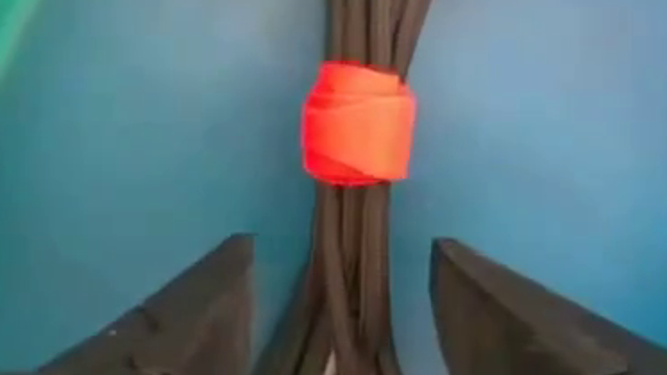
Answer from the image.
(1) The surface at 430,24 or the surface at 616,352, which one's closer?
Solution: surface at 616,352
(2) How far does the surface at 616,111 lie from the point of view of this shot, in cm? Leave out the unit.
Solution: 12.8
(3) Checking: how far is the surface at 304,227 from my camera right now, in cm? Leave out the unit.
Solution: 12.2
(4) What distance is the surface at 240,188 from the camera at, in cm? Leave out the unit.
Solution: 11.9
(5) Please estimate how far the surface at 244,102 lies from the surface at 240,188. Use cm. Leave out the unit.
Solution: 1.8
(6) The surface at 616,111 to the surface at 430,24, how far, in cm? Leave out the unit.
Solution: 4.5
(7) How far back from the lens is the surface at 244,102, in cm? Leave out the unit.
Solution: 11.7
